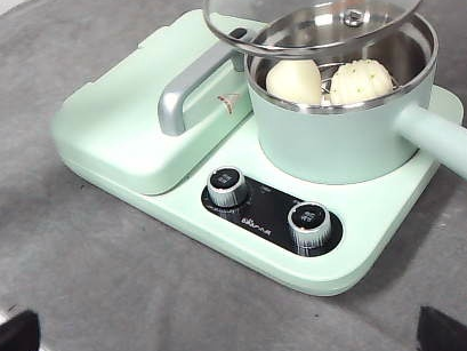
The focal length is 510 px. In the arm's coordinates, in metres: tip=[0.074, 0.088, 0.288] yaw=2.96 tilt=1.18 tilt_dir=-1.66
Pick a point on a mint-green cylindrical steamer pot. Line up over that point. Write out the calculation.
Mint-green cylindrical steamer pot: pixel (349, 143)
Spot straight below the gripper: below the image
Gap right in the image ≈ 0.062 m
Gap up in the image ≈ 0.257 m
Image right, in the arm's axes = (cos(yaw), sin(yaw)) = (cos(2.96), sin(2.96)) = (-0.984, 0.181)
Image up, in the arm's axes = (-sin(yaw), cos(yaw)) = (-0.181, -0.984)
Move = gap right × image right + gap up × image up = 0.062 × (-0.984, 0.181) + 0.257 × (-0.181, -0.984) = (-0.108, -0.242) m
Goal = tip + move = (0.074, 0.088) + (-0.108, -0.242) = (-0.034, -0.154) m
Length of the move = √((-0.108)² + (-0.242)²) = 0.265 m
Lined up already (within 0.02 m)? 0.265 ≥ 0.02, so no
